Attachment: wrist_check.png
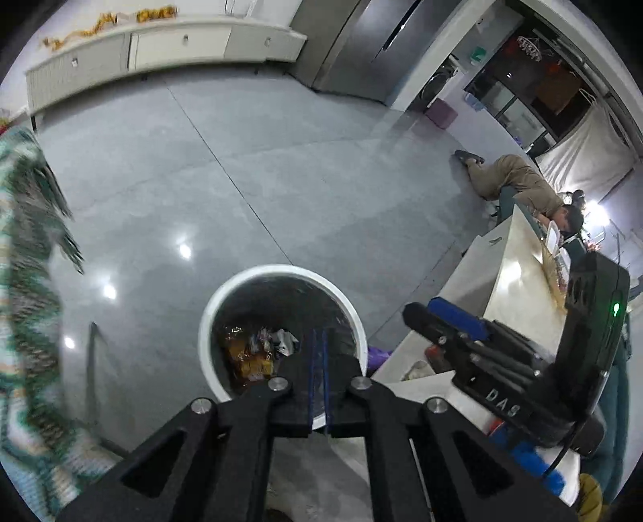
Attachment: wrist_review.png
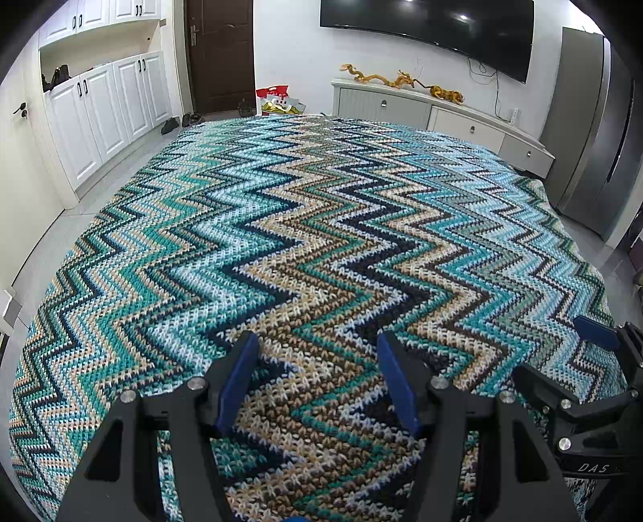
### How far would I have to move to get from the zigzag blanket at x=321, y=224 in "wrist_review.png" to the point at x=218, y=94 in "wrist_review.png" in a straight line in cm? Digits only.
274.8

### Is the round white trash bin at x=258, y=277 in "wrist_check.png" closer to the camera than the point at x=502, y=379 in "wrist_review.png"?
No

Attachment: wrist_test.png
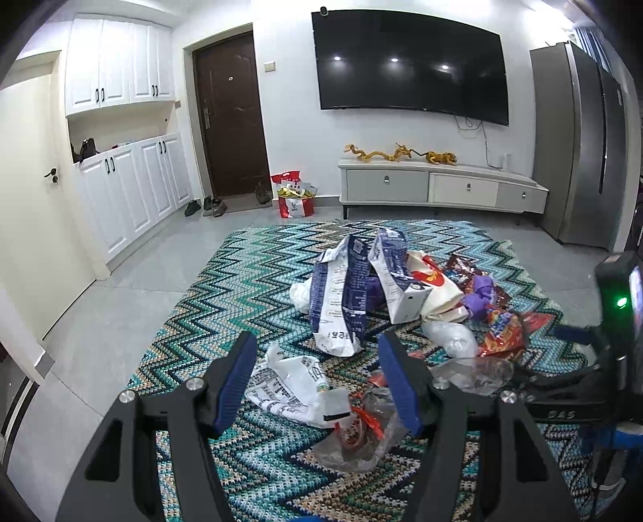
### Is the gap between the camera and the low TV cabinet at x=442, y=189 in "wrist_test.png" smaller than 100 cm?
No

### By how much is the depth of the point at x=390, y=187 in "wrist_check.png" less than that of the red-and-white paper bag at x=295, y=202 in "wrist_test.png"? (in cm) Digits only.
68.5

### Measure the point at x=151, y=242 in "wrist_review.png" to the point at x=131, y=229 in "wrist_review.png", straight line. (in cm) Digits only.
4.2

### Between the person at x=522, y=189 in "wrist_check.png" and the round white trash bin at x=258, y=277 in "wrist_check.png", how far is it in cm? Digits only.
183.9

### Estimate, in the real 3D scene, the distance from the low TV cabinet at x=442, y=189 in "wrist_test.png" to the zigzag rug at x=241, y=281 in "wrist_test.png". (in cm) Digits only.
164.9

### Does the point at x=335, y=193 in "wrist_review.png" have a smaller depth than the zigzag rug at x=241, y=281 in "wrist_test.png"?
Yes

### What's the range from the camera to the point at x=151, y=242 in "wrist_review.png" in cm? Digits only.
16.4

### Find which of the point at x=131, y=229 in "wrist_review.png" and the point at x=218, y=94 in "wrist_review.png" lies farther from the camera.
point at x=218, y=94 in "wrist_review.png"

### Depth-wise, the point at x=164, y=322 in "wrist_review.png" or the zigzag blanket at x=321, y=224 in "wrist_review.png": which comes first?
point at x=164, y=322 in "wrist_review.png"

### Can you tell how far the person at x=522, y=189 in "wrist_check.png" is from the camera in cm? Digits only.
121.2

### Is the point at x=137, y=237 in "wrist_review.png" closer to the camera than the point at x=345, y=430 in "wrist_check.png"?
No

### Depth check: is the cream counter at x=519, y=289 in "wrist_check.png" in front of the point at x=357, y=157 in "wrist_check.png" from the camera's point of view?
Yes

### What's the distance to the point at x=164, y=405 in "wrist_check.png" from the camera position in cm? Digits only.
40.0

